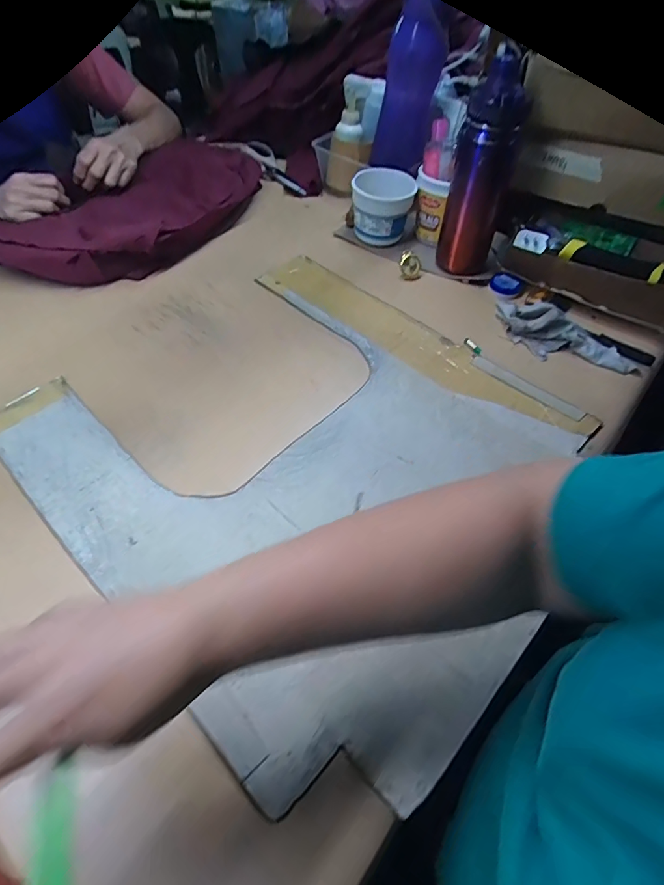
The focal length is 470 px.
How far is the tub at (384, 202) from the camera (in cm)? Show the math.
Edge pixels: (384, 167), (384, 247)
Actual span ≈ 11.8 cm
Apparent span = 247 - 167 = 80 px
Distance from the camera = focal length · actual span / apparent span = 470 · 11.8 / 80 = 69.3 cm
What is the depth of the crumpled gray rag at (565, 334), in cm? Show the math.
Edge pixels: (498, 300), (639, 372)
Actual span ≈ 19.0 cm
Apparent span = √((639 - 498)² + (372 - 300)²) = 158 px
Distance from the camera = focal length · actual span / apparent span = 470 · 19.0 / 158 = 56.5 cm
